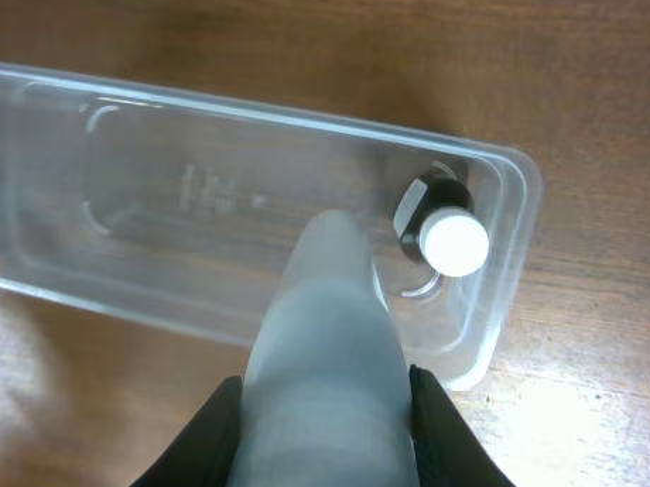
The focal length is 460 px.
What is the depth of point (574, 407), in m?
0.344
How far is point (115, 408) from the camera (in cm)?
40.9
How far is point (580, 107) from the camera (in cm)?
30.0
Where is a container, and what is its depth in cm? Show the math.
Location: (143, 191)
Edge pixels: (208, 337), (256, 103)
Size in pixels = sqrt((256 - 208)^2 + (337 - 103)^2) = 239 px
Real size: about 19.1 cm
Distance = focal length * real size / size in pixels = 460 * 19.1 / 239 = 36.8 cm
